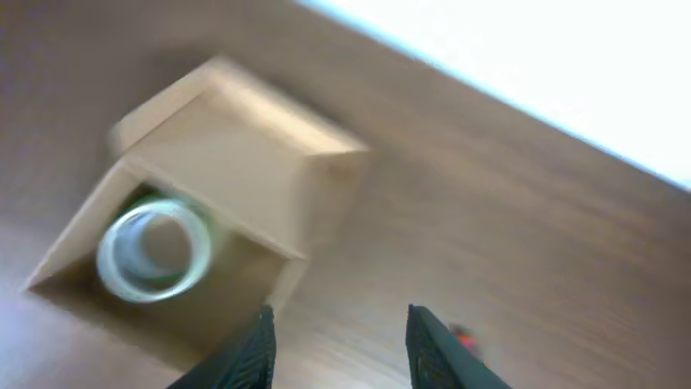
**If I pad the canvas so the container at (233, 151) ends up centred, which side needs the extra padding, left or right?
1: right 2: left**
2

**If the left and right halves of the photo were swapped, would the part of the container at (233, 151) end up in the left half?
1: no 2: yes**
1

**Which side should I shove the tape roll at (151, 251) from, right or left, so it slides out of the frame across the closer side edge?
1: right 2: left**
1

